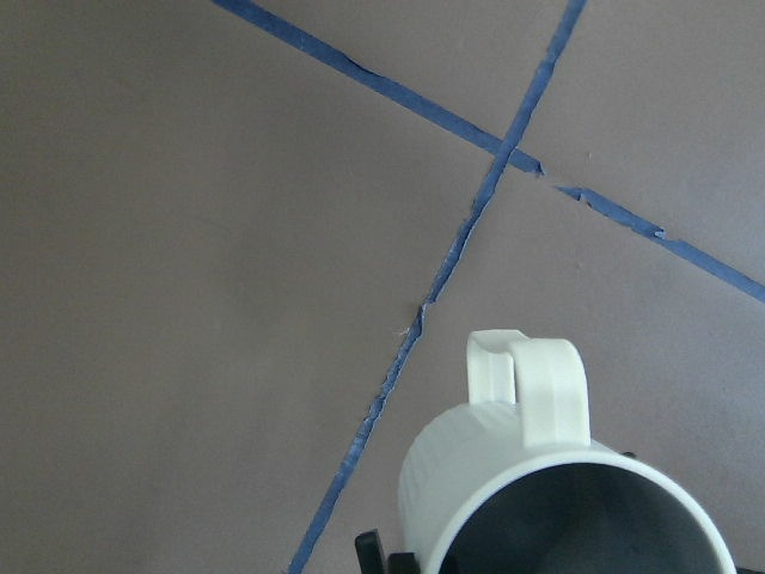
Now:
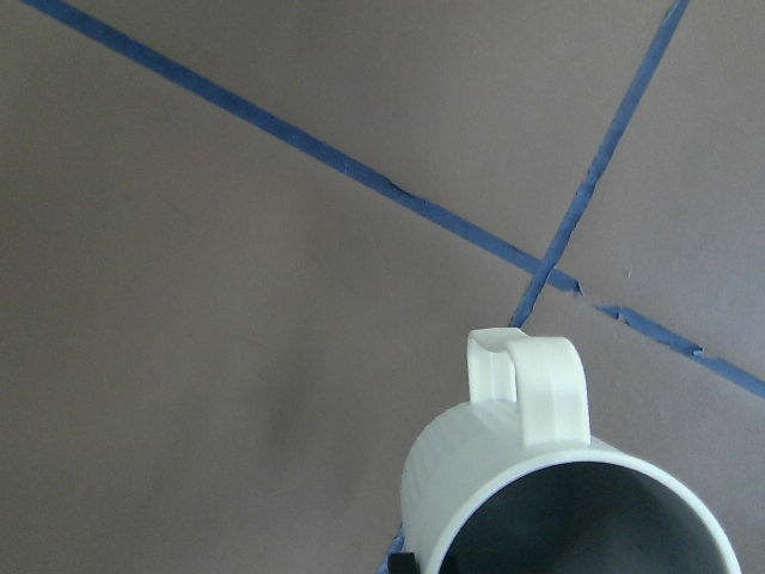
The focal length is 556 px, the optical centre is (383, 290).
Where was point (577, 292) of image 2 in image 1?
[539, 173]
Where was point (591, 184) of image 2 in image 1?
[550, 63]
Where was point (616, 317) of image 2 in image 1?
[578, 198]
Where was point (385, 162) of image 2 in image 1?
[342, 37]
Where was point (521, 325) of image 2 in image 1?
[484, 207]
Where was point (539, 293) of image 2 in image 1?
[501, 174]
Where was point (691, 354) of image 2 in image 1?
[653, 236]
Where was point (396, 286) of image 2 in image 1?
[357, 167]
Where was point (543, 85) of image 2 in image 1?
out of view
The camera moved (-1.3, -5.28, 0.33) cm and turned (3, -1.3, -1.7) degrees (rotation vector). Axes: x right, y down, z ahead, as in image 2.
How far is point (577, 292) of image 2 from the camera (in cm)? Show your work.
Same point in image 1: (539, 173)
Lens distortion: small
Without the rotation = (539, 173) rotated by (-3, 1.3, 1.7) degrees = (554, 207)
Disparity in y = 207 - 292 = -85 px
Pixels from centre = 207 - 290 = -83 px
Depth = (focal length * move down - pixels from centre * move ahead) / disparity = (556 * (-5.28) - (-83) * 0.33) / (-85) = (-2935.68 - (-27.39)) / (-85) = -2908.29 / (-85) = 34.2 cm
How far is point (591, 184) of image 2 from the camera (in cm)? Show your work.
Same point in image 1: (550, 63)
Lens distortion: small
Without the rotation = (550, 63) rotated by (-3, 1.3, 1.7) degrees = (567, 100)
Disparity in y = 100 - 184 = -84 px
Pixels from centre = 100 - 290 = -190 px
Depth = (focal length * move down - pixels from centre * move ahead) / disparity = (556 * (-5.28) - (-190) * 0.33) / (-84) = (-2935.68 - (-62.7)) / (-84) = -2872.98 / (-84) = 34.2 cm
